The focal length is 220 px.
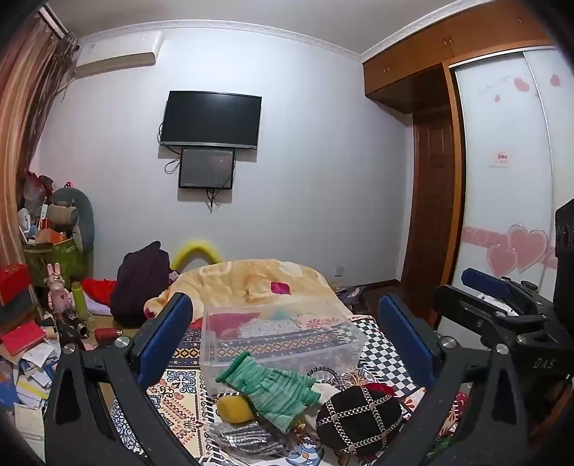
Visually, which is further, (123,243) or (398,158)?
(398,158)

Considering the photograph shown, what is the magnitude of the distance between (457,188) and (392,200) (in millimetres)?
1116

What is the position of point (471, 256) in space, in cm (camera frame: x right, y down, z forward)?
(115.0, 15.0, 103.7)

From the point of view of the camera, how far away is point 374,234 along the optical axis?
2.197m

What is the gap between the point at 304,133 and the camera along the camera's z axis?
175.7 centimetres

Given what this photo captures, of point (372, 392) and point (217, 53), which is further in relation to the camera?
point (217, 53)

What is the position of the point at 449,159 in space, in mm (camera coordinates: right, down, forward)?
(1592, -717, 1669)

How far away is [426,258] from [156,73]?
306.7 cm

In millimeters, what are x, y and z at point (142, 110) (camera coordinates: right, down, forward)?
(-1124, -954, 1275)

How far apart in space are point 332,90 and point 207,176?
139.7 cm

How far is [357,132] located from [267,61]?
3.524 ft

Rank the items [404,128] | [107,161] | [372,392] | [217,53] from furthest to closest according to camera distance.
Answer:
[404,128] → [217,53] → [107,161] → [372,392]

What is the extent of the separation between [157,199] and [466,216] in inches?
84.76

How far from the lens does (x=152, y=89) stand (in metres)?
1.263

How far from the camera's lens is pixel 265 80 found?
1560 mm

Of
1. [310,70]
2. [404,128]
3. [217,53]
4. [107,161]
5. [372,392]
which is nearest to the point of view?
[372,392]

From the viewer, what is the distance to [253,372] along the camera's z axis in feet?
0.735

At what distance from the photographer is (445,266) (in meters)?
1.201

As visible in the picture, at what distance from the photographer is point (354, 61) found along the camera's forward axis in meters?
1.791

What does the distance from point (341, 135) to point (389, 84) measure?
71.1 centimetres

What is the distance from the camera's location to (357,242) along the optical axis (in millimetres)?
2132

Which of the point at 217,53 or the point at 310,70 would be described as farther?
the point at 310,70

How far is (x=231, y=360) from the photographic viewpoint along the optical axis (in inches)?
13.67
